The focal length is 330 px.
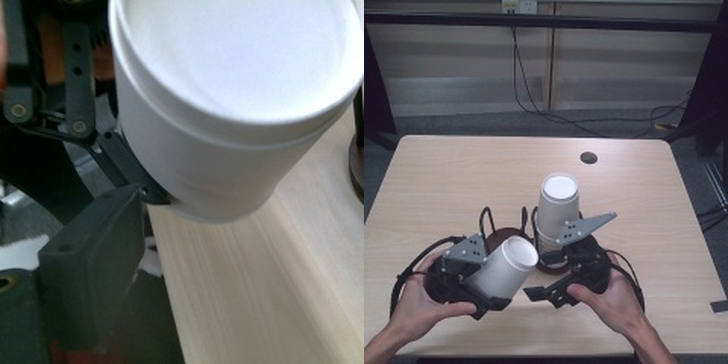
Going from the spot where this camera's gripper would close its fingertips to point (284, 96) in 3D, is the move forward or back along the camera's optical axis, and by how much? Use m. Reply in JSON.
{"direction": "back", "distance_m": 0.037}

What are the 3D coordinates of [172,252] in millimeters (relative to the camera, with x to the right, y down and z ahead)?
(-7, 57, 274)

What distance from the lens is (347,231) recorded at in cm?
21.9

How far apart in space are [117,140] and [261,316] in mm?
153

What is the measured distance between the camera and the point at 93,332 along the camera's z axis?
0.07m

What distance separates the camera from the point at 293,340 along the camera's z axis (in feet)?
0.65

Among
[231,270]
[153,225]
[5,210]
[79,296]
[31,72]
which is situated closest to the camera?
[79,296]

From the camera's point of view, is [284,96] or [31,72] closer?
[284,96]

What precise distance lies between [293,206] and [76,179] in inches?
13.30

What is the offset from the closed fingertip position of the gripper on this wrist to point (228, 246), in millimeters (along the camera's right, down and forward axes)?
(9, 44, 145)

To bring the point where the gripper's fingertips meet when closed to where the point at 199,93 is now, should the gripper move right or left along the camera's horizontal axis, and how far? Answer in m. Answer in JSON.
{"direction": "left", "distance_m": 0.023}

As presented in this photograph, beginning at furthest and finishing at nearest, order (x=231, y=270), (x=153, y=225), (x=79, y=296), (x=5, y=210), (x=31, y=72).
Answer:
(x=5, y=210) > (x=153, y=225) > (x=231, y=270) > (x=31, y=72) > (x=79, y=296)

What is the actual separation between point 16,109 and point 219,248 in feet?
0.56

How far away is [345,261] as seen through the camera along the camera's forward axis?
20.9 centimetres

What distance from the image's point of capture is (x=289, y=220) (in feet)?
0.80

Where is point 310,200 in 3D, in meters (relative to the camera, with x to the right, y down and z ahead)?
(0.100, 0.015, 0.244)

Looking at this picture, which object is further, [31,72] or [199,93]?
[31,72]

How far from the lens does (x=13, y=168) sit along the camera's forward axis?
42.1 centimetres

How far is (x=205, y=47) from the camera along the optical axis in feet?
0.25

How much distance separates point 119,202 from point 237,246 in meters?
0.18

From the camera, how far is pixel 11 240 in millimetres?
1384

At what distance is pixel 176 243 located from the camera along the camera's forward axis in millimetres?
277

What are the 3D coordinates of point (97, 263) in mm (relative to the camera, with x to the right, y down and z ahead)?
(-17, 17, 72)

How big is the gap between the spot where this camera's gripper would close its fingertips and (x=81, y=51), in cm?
9.5

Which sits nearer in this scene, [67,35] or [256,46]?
[256,46]

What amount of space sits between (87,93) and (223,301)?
167 mm

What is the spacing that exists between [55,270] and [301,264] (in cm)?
19.2
